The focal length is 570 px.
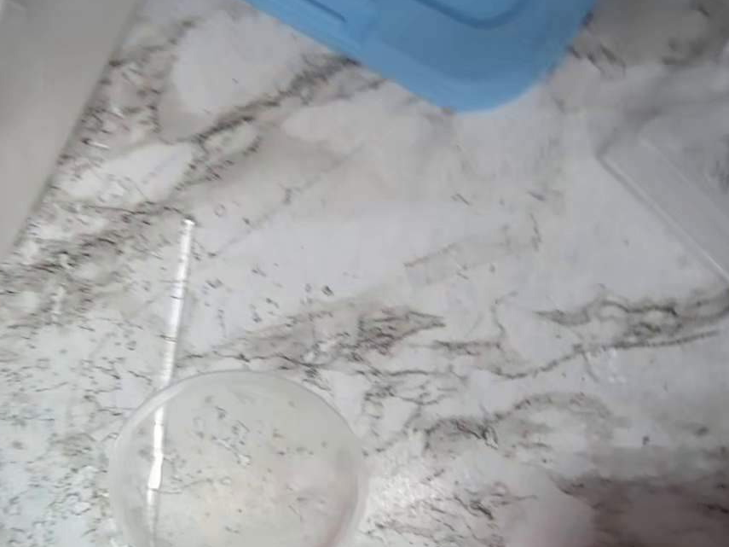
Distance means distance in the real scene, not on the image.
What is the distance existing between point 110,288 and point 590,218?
0.759 ft

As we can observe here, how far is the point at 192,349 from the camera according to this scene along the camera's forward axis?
0.947ft

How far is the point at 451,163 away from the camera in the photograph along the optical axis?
280 millimetres

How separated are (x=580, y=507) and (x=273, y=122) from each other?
222mm

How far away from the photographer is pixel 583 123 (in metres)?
0.279

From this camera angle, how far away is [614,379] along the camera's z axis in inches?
11.33

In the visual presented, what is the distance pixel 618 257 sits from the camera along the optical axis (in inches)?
11.16

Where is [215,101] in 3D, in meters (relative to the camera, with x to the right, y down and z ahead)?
(-0.075, -0.080, 0.279)

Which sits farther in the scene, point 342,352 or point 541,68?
point 342,352

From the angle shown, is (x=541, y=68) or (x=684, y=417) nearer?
(x=541, y=68)

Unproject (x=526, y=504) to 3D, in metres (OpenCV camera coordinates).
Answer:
(0.072, 0.103, 0.293)

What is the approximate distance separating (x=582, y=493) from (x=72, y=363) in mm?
263

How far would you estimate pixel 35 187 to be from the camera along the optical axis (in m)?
0.261

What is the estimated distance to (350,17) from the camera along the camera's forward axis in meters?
0.262

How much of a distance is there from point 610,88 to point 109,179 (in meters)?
0.232

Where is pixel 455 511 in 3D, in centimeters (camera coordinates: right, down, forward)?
(4.1, 11.0, 29.4)

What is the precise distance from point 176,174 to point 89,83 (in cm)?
5.8

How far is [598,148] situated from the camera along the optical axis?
0.918 ft

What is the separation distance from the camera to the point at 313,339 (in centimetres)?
28.8

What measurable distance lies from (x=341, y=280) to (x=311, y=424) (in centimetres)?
6.9
